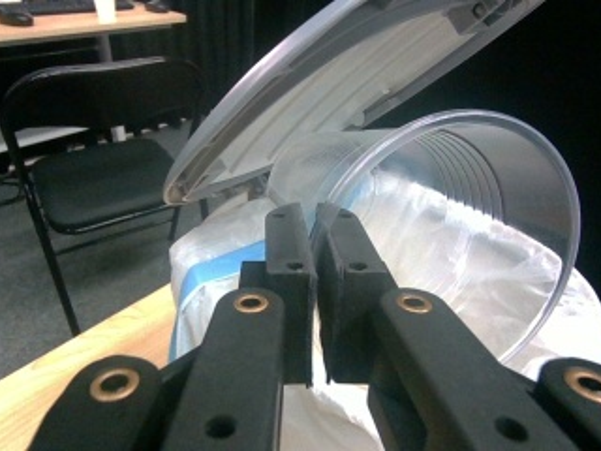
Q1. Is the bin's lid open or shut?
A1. The lid is open.

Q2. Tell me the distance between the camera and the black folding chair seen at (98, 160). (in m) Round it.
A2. 1.12 m

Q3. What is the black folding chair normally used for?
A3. Sitting on

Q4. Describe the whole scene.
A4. A black gripper reaches toward a clear plastic cup at a bin lined with a whitish plastic bag, with a grey lid raised above it. Part of a light wooden surface shows at the lower left. Behind it are a dark chair, a desk and a dark curtain or backdrop.

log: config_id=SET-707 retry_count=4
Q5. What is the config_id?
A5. SET-707

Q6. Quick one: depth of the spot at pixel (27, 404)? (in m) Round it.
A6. 0.38 m

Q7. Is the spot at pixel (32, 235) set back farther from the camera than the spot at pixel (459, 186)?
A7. Yes

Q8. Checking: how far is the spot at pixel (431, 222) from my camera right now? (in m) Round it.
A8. 0.20 m

